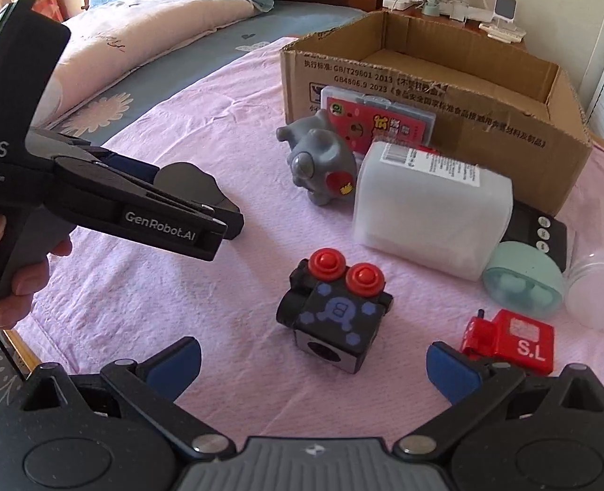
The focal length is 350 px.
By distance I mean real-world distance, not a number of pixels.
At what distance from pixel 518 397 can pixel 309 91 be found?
0.864 feet

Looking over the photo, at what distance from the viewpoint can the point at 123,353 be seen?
0.17m

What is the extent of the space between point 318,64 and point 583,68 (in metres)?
1.28

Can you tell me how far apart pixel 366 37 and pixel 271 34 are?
49.3cm

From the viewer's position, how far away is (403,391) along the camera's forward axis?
159mm

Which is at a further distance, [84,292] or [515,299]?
[84,292]

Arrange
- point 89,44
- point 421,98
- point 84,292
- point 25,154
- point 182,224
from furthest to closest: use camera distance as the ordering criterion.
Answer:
point 89,44 > point 421,98 > point 84,292 > point 182,224 > point 25,154

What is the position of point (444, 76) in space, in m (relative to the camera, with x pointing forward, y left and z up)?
(0.377, -0.176, 0.215)

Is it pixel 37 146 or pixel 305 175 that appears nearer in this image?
pixel 37 146

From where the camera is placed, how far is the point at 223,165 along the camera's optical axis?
27.8 cm

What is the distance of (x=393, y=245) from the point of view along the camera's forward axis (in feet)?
0.66

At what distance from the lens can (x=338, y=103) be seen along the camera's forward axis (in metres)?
0.25

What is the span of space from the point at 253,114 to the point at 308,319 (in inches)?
9.64

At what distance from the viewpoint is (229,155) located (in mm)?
288

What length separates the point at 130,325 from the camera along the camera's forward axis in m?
0.18

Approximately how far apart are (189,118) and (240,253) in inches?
7.58

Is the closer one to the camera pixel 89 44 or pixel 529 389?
pixel 529 389

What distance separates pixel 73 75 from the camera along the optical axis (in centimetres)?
49.4

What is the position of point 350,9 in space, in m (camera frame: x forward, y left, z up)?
(0.941, -0.147, 0.766)

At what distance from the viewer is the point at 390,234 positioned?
0.643 ft

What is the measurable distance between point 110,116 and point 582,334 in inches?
27.17

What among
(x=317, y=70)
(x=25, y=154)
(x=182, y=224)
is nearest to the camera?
(x=25, y=154)

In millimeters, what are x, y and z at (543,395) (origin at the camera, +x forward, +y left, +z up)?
(69, -63, -39)
